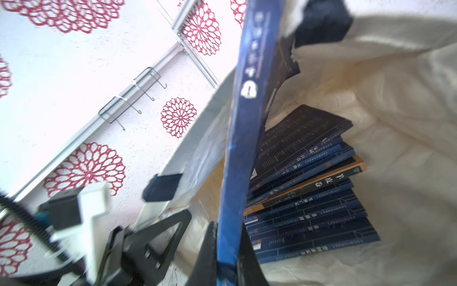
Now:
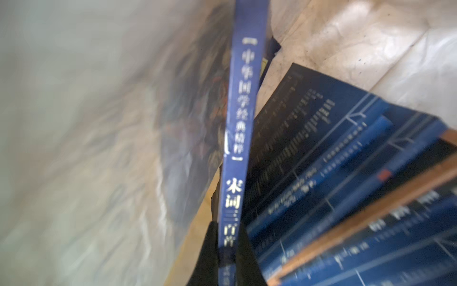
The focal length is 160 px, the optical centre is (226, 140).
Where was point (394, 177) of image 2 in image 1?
[331, 167]
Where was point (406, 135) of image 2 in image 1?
[341, 152]
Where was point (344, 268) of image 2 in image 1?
[298, 207]
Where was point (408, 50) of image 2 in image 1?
[370, 127]
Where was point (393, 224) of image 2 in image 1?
[324, 187]
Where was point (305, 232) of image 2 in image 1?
[286, 182]
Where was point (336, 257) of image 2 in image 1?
[296, 202]
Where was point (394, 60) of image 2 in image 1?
[362, 129]
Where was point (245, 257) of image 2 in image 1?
on the gripper
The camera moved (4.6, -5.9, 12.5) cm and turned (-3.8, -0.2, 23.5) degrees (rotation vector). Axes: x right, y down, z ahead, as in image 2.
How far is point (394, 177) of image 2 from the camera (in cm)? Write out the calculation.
In image 1: (331, 167)
Lens distortion: small
Without the rotation = (331, 167) rotated by (3.8, 0.2, -23.5) degrees = (332, 112)
Disparity in y = 112 − 177 = -65 px
Pixels from centre = 112 − 140 = -28 px
Depth = (focal length × move down − pixels from centre × move ahead) / disparity = (160 × (-5.9) − (-28) × 12.5) / (-65) = (-944 − (-350)) / (-65) = -594 / (-65) = 9.1 cm
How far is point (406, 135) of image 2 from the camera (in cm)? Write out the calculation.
In image 1: (341, 152)
Lens distortion: small
Without the rotation = (341, 152) rotated by (3.8, 0.2, -23.5) degrees = (336, 94)
Disparity in x = 336 − 406 = -70 px
Pixels from centre = 336 − 226 = 110 px
Depth = (focal length × move right − pixels from centre × move ahead) / disparity = (160 × 4.6 − 110 × 12.5) / (-70) = (736 − 1375) / (-70) = -639 / (-70) = 9.1 cm
